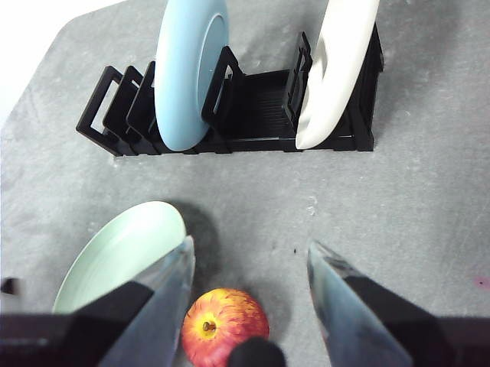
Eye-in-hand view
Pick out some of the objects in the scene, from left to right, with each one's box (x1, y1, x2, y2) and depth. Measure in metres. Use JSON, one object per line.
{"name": "light green plate", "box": [53, 202, 186, 313], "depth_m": 0.452}
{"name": "black dish rack", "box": [77, 26, 384, 156], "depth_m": 0.451}
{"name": "light blue plate", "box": [155, 0, 228, 151], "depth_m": 0.316}
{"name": "red apple", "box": [181, 288, 269, 367], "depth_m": 0.288}
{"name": "white plate", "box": [296, 0, 379, 149], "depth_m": 0.230}

